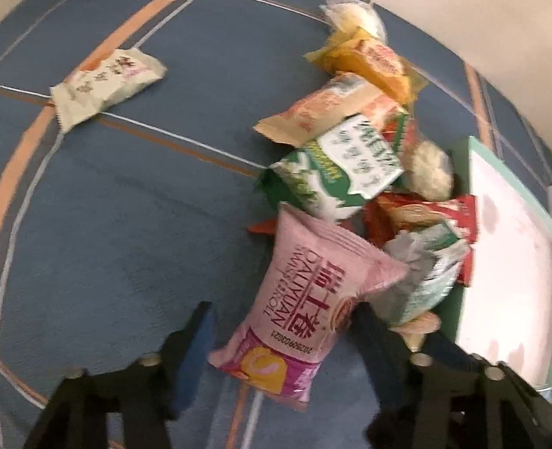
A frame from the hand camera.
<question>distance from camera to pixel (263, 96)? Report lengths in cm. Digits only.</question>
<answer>19.6</answer>
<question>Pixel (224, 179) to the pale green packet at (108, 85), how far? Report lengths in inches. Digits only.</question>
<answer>4.8</answer>
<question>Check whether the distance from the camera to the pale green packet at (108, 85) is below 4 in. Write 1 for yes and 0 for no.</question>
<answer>0</answer>
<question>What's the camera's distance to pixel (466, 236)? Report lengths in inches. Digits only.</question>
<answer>6.0</answer>
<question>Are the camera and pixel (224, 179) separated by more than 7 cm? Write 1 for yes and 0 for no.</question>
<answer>1</answer>
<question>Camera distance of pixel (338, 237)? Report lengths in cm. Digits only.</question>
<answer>11.1</answer>
